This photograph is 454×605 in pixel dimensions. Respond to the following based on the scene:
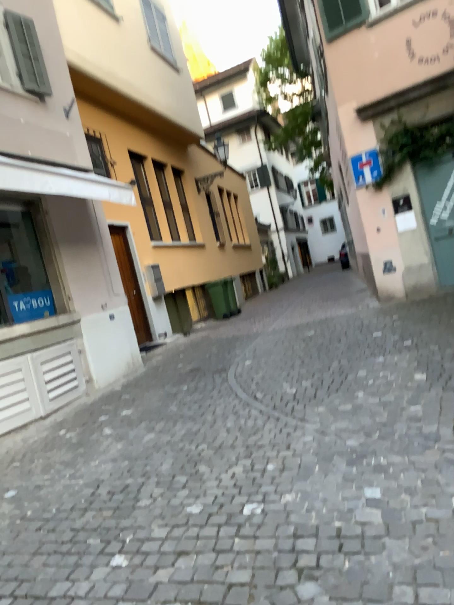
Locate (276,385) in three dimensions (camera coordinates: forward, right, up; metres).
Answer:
(4.79, 0.49, -0.85)

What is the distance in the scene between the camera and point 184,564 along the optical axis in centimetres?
227

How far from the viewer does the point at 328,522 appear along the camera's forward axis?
246 centimetres

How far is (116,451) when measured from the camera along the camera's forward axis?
156 inches

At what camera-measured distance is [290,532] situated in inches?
95.7

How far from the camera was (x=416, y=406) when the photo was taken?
3.57m

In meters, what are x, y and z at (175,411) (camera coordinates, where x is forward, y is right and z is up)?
(4.61, -0.47, -1.06)

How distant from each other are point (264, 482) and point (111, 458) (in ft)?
4.55

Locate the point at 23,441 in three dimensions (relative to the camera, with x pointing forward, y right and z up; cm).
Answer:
(472, -191, -138)

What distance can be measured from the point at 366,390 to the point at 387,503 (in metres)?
1.73

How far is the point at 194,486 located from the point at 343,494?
0.93 m

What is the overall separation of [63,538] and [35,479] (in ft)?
3.45

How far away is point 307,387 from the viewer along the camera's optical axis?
4.61 metres

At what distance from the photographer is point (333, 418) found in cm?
382

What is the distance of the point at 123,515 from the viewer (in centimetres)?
293

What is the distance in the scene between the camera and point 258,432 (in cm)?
387
